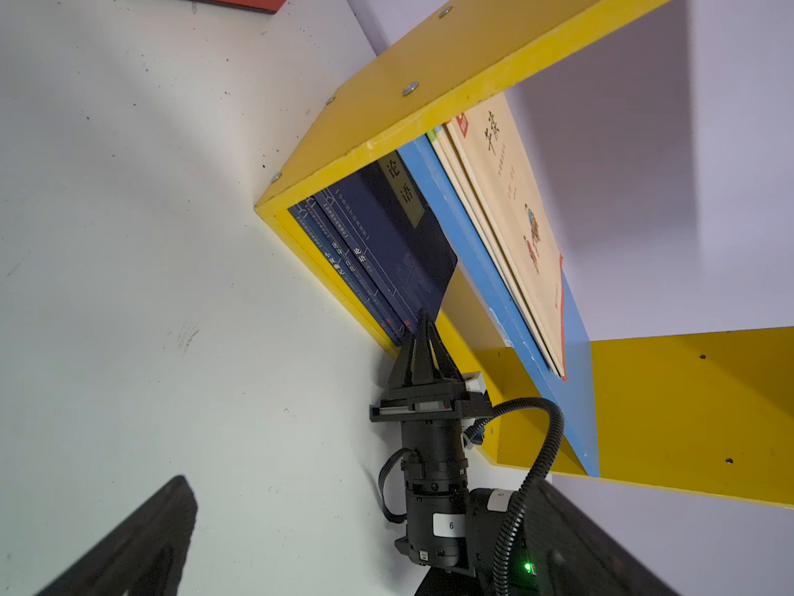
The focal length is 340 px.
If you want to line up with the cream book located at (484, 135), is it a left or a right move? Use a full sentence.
The side of the gripper that the cream book located at (484, 135) is on is the right.
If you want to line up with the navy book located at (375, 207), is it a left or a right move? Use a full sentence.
The side of the gripper that the navy book located at (375, 207) is on is the right.
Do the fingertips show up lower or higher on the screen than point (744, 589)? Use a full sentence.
In the image, the fingertips appear higher than point (744, 589).
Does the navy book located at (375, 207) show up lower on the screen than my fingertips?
No.
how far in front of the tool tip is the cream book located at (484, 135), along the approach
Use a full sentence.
Counting only the direction the gripper points, the cream book located at (484, 135) is ahead of the jaw tips by 213 millimeters.
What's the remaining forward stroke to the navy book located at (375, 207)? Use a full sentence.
In the gripper's forward direction, the gap from the tips to the navy book located at (375, 207) measures 275 millimeters.
